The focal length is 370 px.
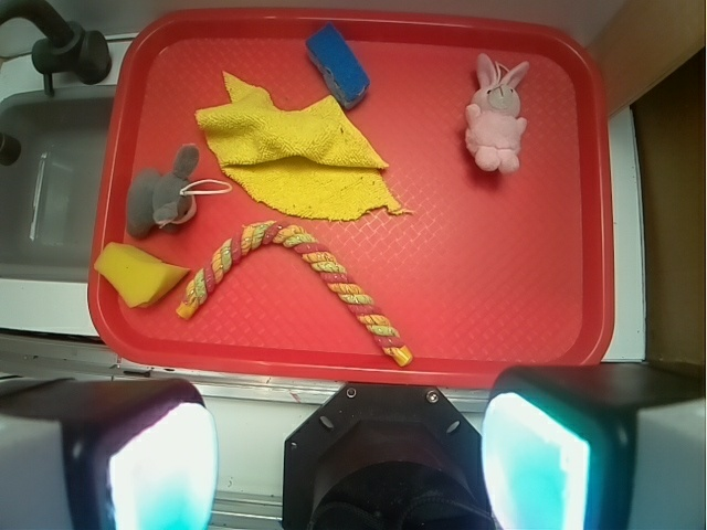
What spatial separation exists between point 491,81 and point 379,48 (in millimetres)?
101

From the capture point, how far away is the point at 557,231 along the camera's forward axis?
29.8 centimetres

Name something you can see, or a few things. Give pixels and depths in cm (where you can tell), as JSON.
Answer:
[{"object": "gray animal", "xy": [160, 197], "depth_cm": 27.3}, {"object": "yellow sponge", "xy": [138, 276], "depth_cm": 27.7}, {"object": "pale pink plush bunny", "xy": [496, 116], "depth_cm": 28.7}, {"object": "crumpled yellow cloth", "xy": [293, 154], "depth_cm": 28.8}, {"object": "braided rope toy", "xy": [325, 264]}, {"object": "blue sponge", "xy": [336, 64], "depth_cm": 30.1}]

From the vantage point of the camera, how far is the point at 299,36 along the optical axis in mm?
320

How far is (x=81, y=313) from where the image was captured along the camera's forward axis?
31.2 centimetres

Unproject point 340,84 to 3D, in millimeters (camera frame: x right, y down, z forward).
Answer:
(4, -155, 300)

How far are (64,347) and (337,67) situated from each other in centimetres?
33.7

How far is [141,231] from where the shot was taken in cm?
29.6

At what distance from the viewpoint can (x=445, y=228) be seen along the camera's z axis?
0.985 ft

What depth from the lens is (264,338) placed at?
11.63 inches

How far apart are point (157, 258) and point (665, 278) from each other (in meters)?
0.417

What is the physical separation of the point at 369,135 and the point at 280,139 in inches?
3.02

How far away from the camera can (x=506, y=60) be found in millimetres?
314

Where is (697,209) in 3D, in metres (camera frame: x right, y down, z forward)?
(0.273, -0.046, 0.245)

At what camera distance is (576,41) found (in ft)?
0.987
